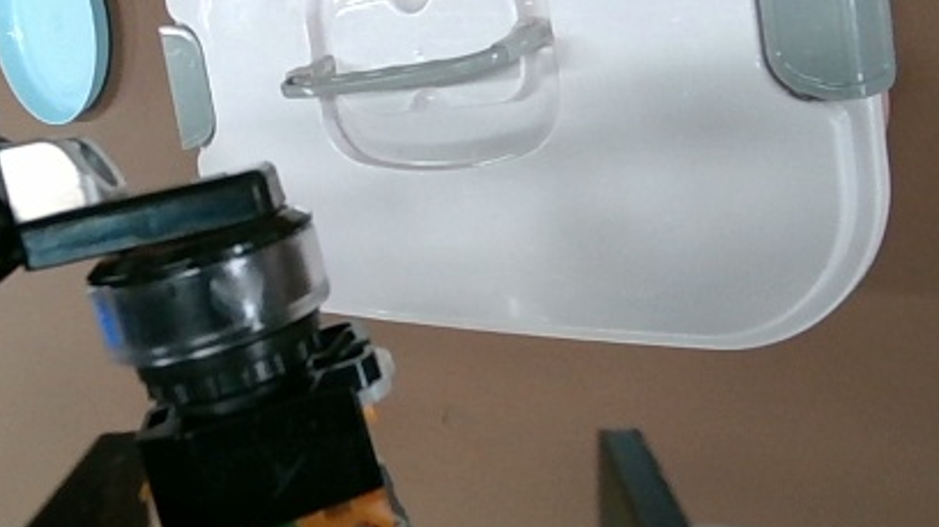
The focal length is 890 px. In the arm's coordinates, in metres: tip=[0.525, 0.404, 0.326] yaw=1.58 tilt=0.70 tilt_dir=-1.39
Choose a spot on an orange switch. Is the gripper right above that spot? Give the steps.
Orange switch: pixel (249, 443)
Where the gripper would land: (370, 456)
Error right in the picture ≈ 0.013 m, ignoring height (the point only appears left of the landing spot because of the viewpoint)
Error up in the picture ≈ 0.027 m
Picture right, in the arm's axes = (cos(yaw), sin(yaw)) = (cos(1.58), sin(1.58)) = (-0.009, 1.000)
Picture up, in the arm's axes = (-sin(yaw), cos(yaw)) = (-1.000, -0.009)
Move = error right × picture right + error up × picture up = 0.013 × (-0.009, 1.000) + 0.027 × (-1.000, -0.009) = (-0.027, 0.013) m
Goal = tip + move = (0.525, 0.404) + (-0.027, 0.013) = (0.498, 0.417) m
Length of the move = √((-0.027)² + 0.013²) = 0.030 m
Lined up (within 0.02 m)? 0.030 ≥ 0.02, so no
